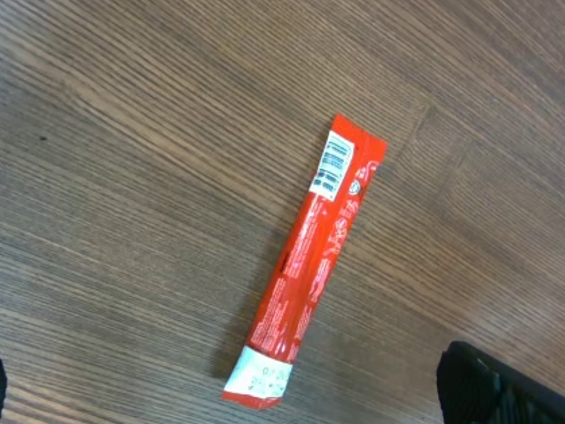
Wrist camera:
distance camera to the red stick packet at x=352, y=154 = 22.8 cm
